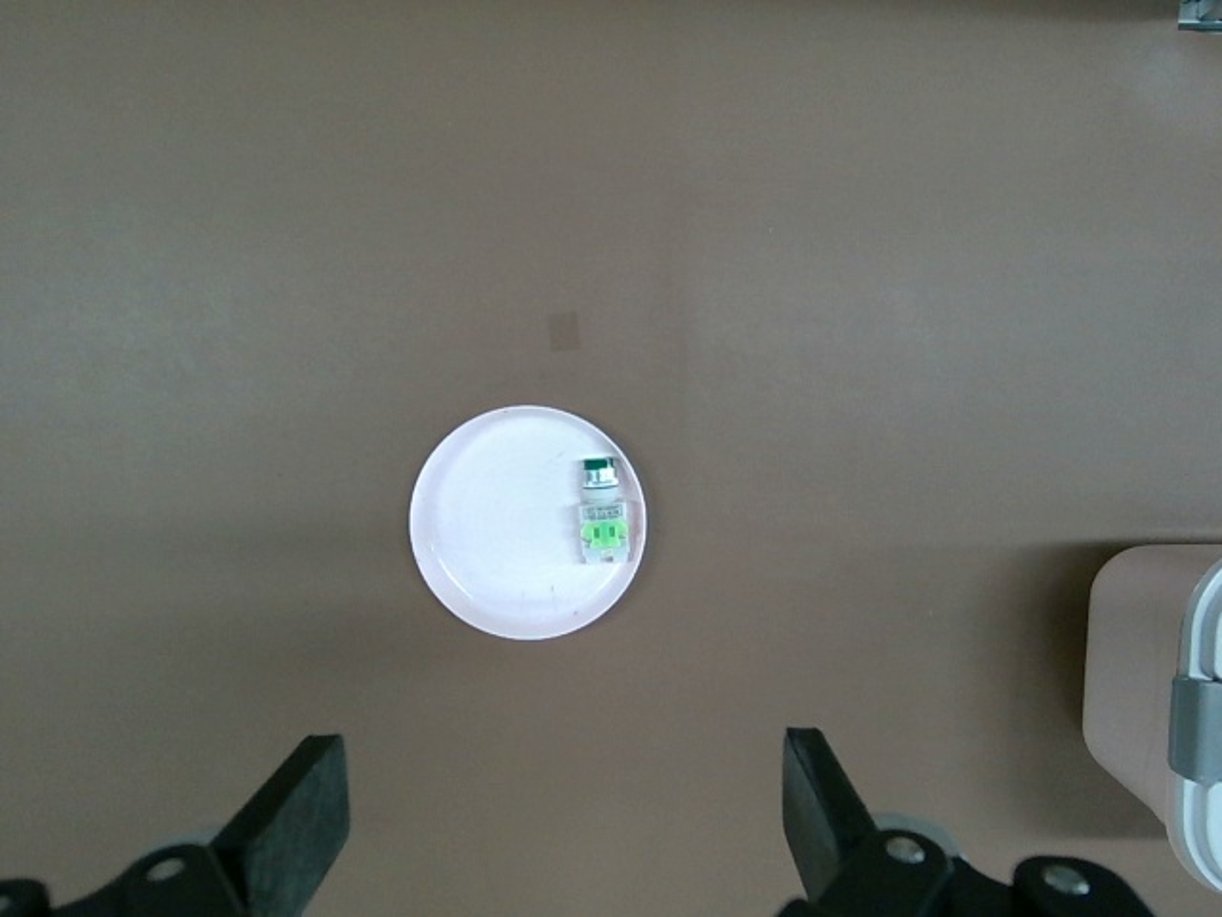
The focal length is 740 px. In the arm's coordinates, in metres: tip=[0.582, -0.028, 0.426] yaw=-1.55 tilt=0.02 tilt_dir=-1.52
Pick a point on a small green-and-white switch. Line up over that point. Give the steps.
Small green-and-white switch: at (602, 518)
Spot straight below the gripper: (593, 501)
Offset right in the image ≈ 0.007 m
Offset up in the image ≈ -0.013 m
Image right, in the arm's axes = (cos(yaw), sin(yaw)) = (cos(-1.55), sin(-1.55)) = (0.021, -1.000)
Image up, in the arm's axes = (-sin(yaw), cos(yaw)) = (1.000, 0.021)
Move = offset right × image right + offset up × image up = 0.007 × (0.021, -1.000) + (-0.013) × (1.000, 0.021) = (-0.013, -0.007) m
Target = tip + move = (0.582, -0.028) + (-0.013, -0.007) = (0.569, -0.035) m
Distance to move = √((-0.013)² + (-0.007)²) = 0.015 m
Lined up already (within 0.02 m)? 0.015 < 0.02, so yes
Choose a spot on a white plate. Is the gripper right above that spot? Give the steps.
White plate: at (499, 554)
Spot straight below the gripper: (593, 501)
Offset right in the image ≈ -0.077 m
Offset up in the image ≈ -0.044 m
Image right, in the arm's axes = (cos(yaw), sin(yaw)) = (cos(-1.55), sin(-1.55)) = (0.021, -1.000)
Image up, in the arm's axes = (-sin(yaw), cos(yaw)) = (1.000, 0.021)
Move = offset right × image right + offset up × image up = -0.077 × (0.021, -1.000) + (-0.044) × (1.000, 0.021) = (-0.046, 0.076) m
Target = tip + move = (0.582, -0.028) + (-0.046, 0.076) = (0.536, 0.048) m
Distance to move = √((-0.046)² + 0.076²) = 0.089 m
Lined up (within 0.02 m)? 0.089 ≥ 0.02, so no
